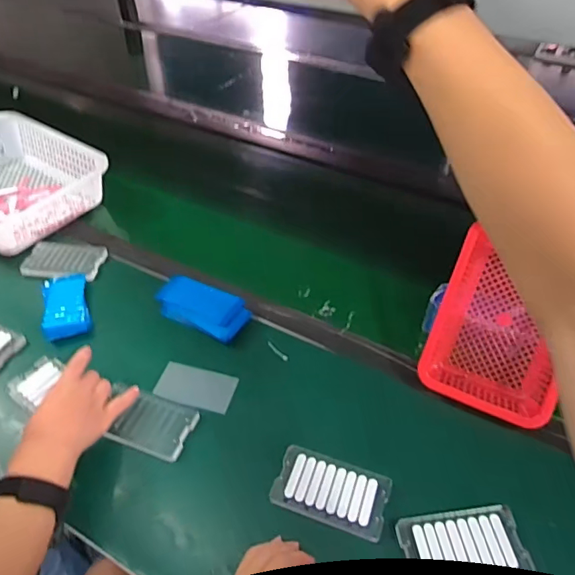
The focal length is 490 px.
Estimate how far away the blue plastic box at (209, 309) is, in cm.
72.5
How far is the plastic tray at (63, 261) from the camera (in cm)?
80.9
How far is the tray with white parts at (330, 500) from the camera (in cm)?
54.8
